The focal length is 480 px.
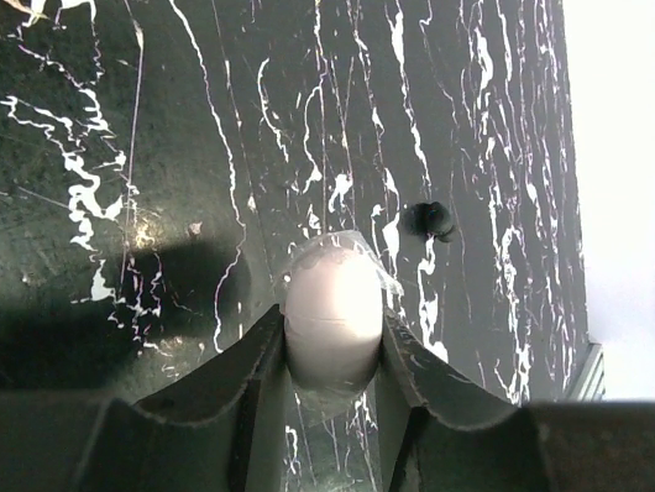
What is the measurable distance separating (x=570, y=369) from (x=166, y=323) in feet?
1.736

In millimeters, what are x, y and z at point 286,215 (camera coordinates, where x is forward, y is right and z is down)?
(195, -17, -12)

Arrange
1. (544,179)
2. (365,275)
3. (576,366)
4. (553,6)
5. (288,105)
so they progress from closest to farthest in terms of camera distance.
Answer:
(365,275) → (288,105) → (544,179) → (553,6) → (576,366)

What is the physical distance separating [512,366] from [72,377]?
35.2cm

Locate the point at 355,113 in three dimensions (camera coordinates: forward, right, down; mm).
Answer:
(232, 13, -64)

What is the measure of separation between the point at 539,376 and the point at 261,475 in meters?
0.438

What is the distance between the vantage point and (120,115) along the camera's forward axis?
0.469 ft

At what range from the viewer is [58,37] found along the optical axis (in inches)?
5.11

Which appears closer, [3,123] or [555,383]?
[3,123]

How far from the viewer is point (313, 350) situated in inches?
4.28

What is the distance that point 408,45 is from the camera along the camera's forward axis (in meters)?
0.272

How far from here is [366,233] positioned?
23.7 centimetres

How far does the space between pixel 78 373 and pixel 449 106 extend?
0.262 m

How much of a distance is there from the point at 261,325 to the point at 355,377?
2.8 cm

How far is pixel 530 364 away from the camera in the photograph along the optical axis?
43.5 centimetres

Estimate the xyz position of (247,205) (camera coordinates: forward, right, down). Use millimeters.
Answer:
(180, -29, -15)

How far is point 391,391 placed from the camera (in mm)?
86

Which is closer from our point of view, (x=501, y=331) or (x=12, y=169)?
(x=12, y=169)

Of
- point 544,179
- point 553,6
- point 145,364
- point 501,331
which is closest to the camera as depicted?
point 145,364

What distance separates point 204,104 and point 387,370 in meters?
0.116

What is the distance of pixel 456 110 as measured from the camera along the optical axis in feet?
1.044

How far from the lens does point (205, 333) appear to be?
6.47 inches

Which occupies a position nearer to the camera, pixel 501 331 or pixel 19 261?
pixel 19 261
